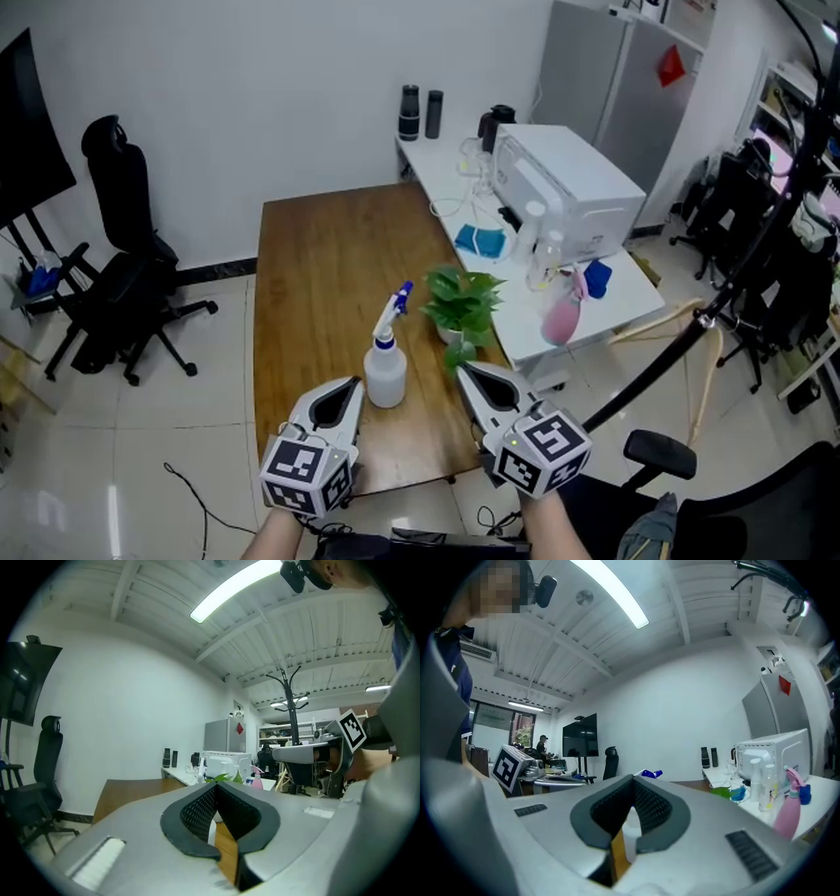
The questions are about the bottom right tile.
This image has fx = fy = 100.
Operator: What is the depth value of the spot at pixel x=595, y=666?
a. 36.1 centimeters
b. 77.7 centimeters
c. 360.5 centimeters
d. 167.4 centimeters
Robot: d.
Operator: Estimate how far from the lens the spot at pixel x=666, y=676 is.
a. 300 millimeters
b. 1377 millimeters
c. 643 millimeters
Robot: b.
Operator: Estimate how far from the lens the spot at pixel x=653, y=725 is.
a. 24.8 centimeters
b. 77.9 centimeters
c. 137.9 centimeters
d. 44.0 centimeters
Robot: c.
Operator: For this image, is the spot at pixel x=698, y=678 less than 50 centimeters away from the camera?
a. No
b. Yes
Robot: a.
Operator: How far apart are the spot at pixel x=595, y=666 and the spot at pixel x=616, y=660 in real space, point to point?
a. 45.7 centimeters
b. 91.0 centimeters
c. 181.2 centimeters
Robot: a.
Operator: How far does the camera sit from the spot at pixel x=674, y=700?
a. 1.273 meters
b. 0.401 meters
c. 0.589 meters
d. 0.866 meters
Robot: a.
